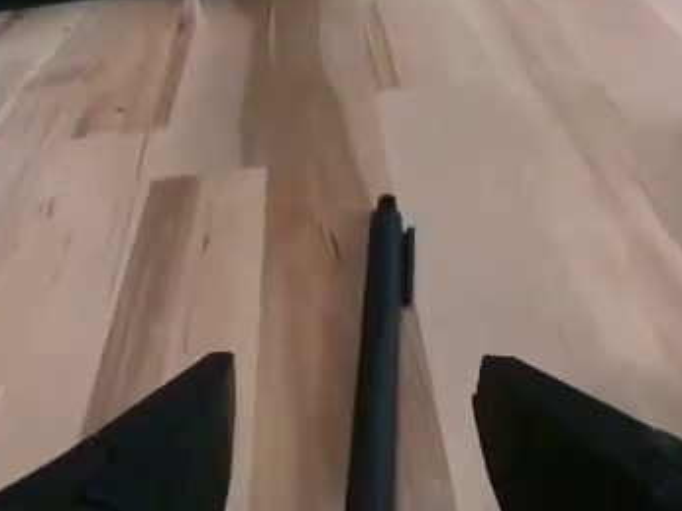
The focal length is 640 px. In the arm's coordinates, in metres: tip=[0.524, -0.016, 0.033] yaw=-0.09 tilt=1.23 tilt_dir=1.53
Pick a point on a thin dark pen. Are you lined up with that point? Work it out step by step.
Thin dark pen: pixel (384, 287)
Going straight down, the gripper lands at: (379, 494)
Offset right in the picture ≈ 0.007 m
Offset up in the picture ≈ 0.059 m
Picture right, in the arm's axes = (cos(yaw), sin(yaw)) = (cos(-0.09), sin(-0.09)) = (0.996, -0.090)
Picture up, in the arm's axes = (-sin(yaw), cos(yaw)) = (0.090, 0.996)
Move = offset right × picture right + offset up × picture up = 0.007 × (0.996, -0.090) + 0.059 × (0.090, 0.996) = (0.012, 0.058) m
Target = tip + move = (0.524, -0.016) + (0.012, 0.058) = (0.536, 0.042) m
Distance to move = √(0.012² + 0.058²) = 0.059 m
Lined up (within 0.02 m)? 0.059 ≥ 0.02, so no
